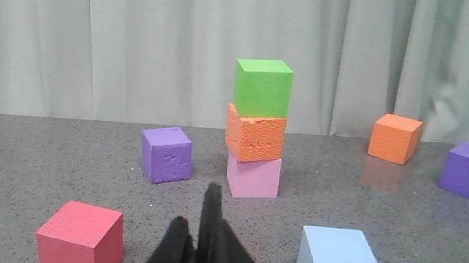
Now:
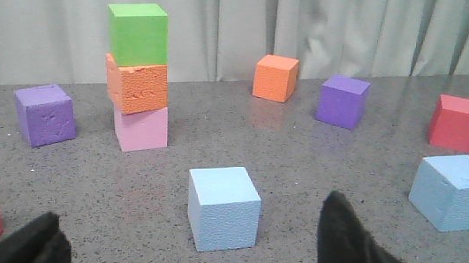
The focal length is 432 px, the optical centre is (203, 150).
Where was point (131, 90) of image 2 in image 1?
[249, 139]
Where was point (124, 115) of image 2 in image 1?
[239, 162]
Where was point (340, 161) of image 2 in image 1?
[467, 236]
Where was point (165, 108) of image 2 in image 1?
[279, 160]
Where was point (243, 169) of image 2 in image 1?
[360, 232]
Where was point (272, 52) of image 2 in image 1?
[392, 111]
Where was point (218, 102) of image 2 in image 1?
[330, 158]
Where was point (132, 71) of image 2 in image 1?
[252, 121]
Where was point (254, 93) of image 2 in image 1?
[370, 152]
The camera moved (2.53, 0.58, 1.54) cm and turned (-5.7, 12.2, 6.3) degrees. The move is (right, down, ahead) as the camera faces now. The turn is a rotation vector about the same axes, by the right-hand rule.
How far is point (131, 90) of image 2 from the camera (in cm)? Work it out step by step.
In image 1: (249, 139)
Lens distortion: small
With the camera's turn undone = (249, 139) rotated by (5.7, -12.2, -6.3) degrees = (153, 96)
Parallax in x = 153 - 131 = 22 px
Pixels from centre = 153 - 203 = -50 px
Depth = (focal length * move right - pixels from centre * move ahead) / parallax = (432 * 2.53 - (-50) * 1.54) / 22 = (1092.96 - (-77)) / 22 = 1169.96 / 22 = 53.2 cm
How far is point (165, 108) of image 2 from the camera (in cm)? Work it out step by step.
In image 1: (279, 160)
Lens distortion: small
With the camera's turn undone = (279, 160) rotated by (5.7, -12.2, -6.3) degrees = (185, 114)
Parallax in x = 185 - 165 = 20 px
Pixels from centre = 185 - 203 = -18 px
Depth = (focal length * move right - pixels from centre * move ahead) / parallax = (432 * 2.53 - (-18) * 1.54) / 20 = (1092.96 - (-27.72)) / 20 = 1120.68 / 20 = 56.0 cm
